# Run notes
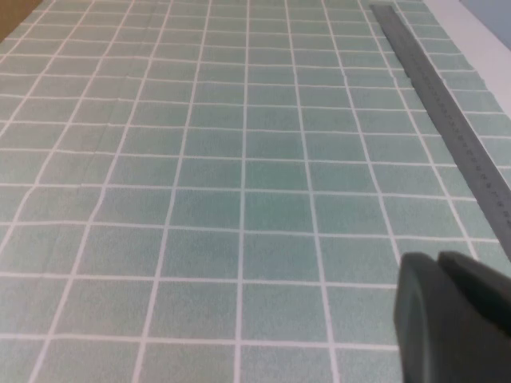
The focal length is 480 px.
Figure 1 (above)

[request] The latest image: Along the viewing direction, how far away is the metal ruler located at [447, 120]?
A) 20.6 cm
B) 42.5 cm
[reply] B)
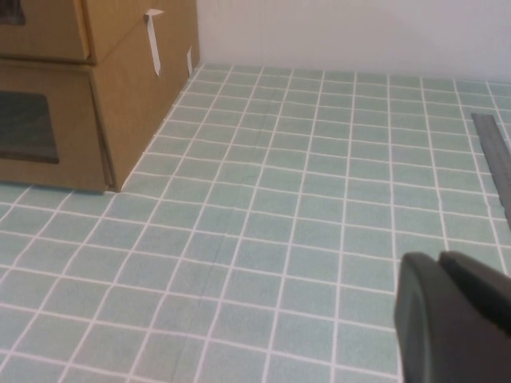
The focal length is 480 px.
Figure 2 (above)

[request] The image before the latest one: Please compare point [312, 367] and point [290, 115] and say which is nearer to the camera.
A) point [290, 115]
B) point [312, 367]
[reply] B)
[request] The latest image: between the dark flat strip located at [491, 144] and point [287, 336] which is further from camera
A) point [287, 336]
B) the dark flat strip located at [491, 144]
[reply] B)
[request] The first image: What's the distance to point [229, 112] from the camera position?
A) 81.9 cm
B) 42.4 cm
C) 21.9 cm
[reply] B)
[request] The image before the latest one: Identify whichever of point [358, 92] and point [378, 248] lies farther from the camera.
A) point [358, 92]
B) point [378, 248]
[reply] A)
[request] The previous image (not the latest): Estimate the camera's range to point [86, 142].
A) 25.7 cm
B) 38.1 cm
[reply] B)
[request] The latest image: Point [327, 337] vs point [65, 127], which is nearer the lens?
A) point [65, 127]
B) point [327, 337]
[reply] B)
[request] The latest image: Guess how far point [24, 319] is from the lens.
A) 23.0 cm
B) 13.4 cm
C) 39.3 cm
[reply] C)
